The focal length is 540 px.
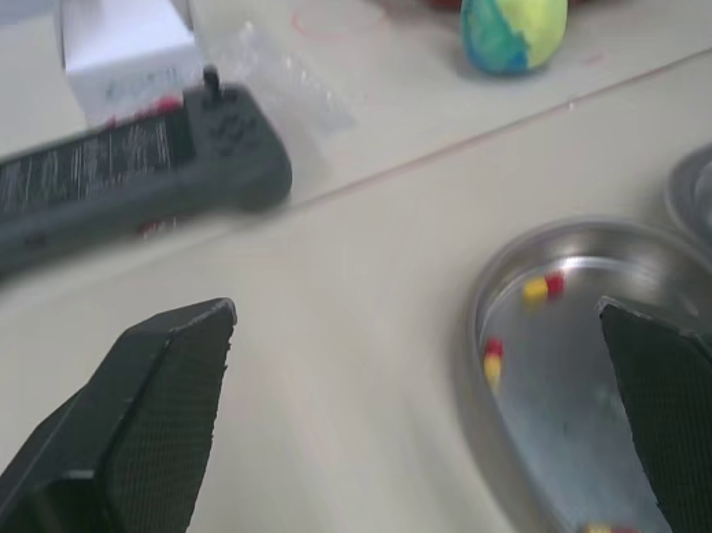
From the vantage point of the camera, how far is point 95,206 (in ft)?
0.90

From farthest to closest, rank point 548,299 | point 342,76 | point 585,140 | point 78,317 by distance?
point 342,76
point 585,140
point 78,317
point 548,299

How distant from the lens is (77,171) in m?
0.30

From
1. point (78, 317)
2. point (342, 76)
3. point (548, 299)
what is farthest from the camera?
point (342, 76)

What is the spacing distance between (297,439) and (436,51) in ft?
0.98

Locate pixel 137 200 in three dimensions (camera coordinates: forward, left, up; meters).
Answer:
(0.275, 0.110, 0.033)

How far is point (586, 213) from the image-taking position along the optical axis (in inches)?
10.40

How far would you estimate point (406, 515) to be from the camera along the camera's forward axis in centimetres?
18.4

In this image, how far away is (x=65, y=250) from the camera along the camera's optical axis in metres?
0.29

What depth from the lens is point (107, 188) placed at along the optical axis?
27.9 cm

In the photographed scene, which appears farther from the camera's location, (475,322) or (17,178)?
(17,178)

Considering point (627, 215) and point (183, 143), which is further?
point (183, 143)

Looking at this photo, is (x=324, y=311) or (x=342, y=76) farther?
(x=342, y=76)

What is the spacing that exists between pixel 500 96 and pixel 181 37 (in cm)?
20.2

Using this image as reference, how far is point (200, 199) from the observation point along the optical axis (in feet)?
0.92

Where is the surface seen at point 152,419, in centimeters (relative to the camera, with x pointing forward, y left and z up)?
(6.7, 2.5, -1.9)

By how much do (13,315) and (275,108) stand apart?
0.613 ft

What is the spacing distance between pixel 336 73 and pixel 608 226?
0.23 metres

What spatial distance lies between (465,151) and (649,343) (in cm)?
24.4

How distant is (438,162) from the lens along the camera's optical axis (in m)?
0.31

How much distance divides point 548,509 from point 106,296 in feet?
0.75

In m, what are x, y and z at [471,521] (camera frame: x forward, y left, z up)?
(0.179, -0.039, -0.086)

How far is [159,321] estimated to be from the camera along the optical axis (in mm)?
82
